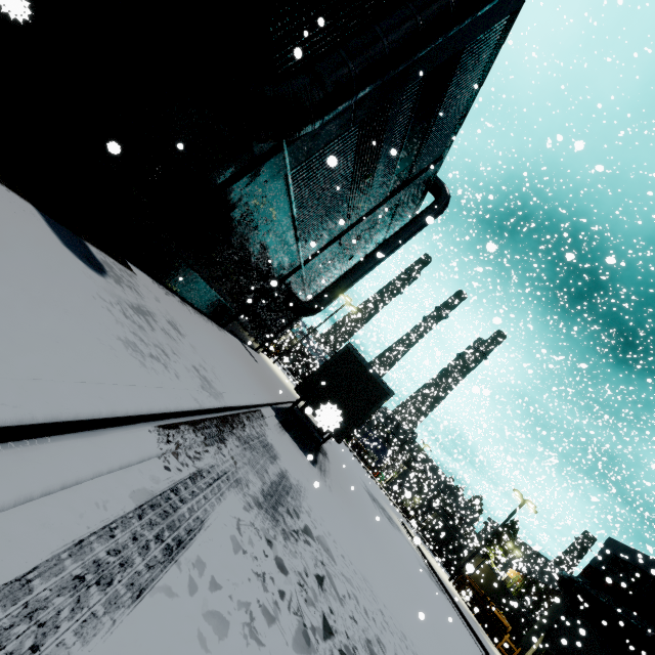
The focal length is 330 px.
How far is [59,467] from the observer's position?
2268 millimetres

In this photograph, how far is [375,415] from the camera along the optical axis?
66.3 metres

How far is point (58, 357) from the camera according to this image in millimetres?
2797

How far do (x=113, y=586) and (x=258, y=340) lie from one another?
2053 centimetres

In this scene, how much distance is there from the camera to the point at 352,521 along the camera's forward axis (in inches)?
427

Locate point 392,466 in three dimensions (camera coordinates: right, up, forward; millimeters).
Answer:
(11788, -25155, 59406)

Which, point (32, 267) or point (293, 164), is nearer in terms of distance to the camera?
point (32, 267)

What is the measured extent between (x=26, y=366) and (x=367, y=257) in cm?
1837

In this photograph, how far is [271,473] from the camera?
6.84m

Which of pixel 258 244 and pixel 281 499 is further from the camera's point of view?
pixel 258 244

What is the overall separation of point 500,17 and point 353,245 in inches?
446

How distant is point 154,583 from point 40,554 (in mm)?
850

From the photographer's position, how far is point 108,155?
592 centimetres

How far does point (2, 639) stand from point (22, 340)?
192 cm

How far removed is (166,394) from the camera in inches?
162

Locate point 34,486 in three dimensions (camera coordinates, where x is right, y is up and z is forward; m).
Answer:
(-1.80, -0.98, 2.01)

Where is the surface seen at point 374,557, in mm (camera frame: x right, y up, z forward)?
(1392, -6868, 9789)

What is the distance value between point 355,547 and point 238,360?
723 cm

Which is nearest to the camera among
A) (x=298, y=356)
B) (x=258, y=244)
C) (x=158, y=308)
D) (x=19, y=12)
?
(x=19, y=12)

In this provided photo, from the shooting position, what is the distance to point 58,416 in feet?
7.48

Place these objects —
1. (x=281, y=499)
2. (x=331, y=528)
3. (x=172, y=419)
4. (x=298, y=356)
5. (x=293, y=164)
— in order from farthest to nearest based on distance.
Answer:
(x=298, y=356) > (x=293, y=164) > (x=331, y=528) > (x=281, y=499) > (x=172, y=419)

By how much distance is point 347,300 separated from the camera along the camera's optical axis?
3294 centimetres

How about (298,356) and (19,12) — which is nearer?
(19,12)
